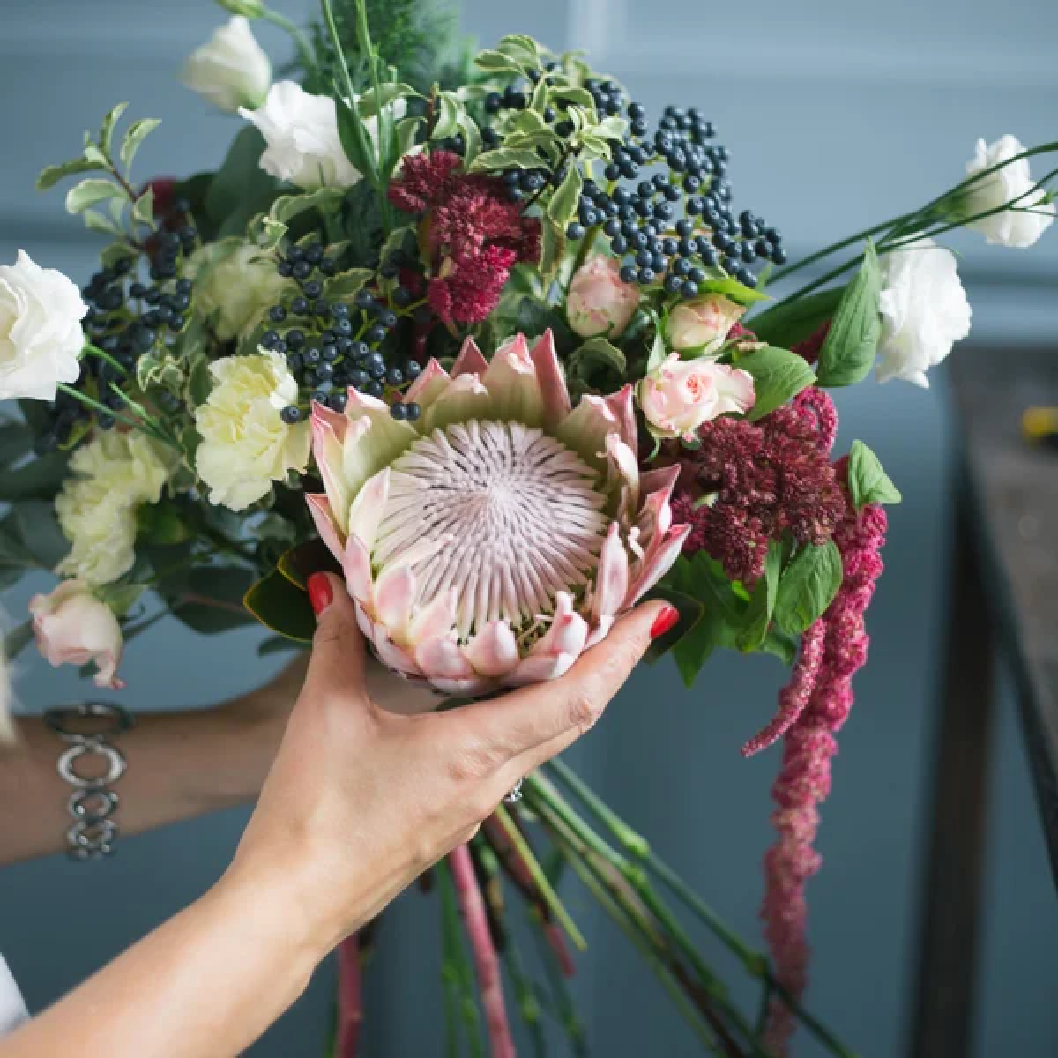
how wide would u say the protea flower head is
Approximately 4.7 in.
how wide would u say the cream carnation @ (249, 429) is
Approximately 2.1 in.
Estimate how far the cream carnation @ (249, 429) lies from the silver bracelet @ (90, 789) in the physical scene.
Approximately 10.5 in.
